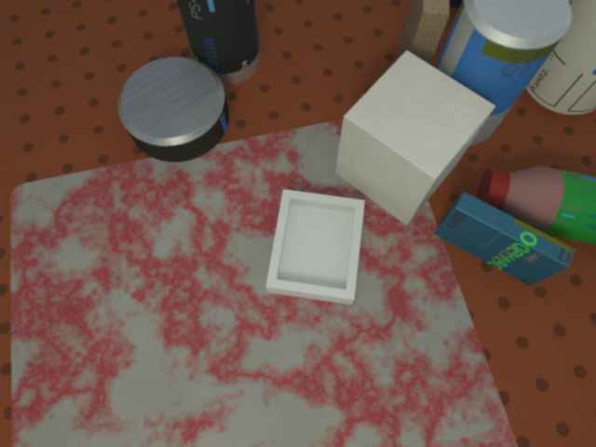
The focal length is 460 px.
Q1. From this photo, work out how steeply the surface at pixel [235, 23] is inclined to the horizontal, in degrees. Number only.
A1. 90

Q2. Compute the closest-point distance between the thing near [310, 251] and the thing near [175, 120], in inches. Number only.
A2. 2.9

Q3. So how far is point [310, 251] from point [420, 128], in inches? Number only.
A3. 4.7

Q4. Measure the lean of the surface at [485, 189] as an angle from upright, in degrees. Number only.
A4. 0

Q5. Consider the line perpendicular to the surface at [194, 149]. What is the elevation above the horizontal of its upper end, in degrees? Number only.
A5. 0

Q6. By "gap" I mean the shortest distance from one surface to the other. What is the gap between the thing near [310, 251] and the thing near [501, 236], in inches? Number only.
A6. 2.2

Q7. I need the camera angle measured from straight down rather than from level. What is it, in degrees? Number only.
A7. 21

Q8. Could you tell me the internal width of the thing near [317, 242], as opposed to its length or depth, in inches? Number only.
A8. 2.0

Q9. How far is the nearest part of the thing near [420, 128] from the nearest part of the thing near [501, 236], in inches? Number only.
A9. 0.7

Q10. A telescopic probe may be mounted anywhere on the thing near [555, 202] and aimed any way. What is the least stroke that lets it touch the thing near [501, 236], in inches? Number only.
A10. 0.6

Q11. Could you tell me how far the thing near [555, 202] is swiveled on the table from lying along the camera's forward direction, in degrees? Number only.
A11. 76

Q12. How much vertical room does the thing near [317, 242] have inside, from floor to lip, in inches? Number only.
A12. 0.4

